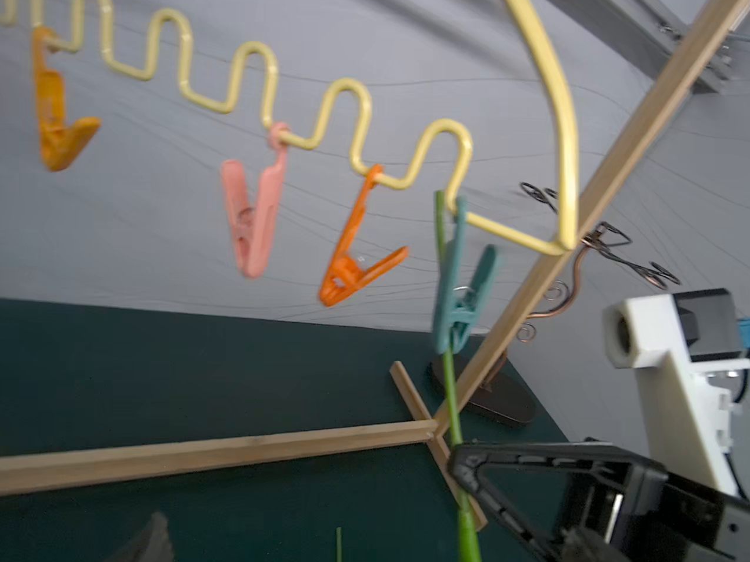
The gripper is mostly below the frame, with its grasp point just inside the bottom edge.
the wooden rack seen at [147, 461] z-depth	392mm
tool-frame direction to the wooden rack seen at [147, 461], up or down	down
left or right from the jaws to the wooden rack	left
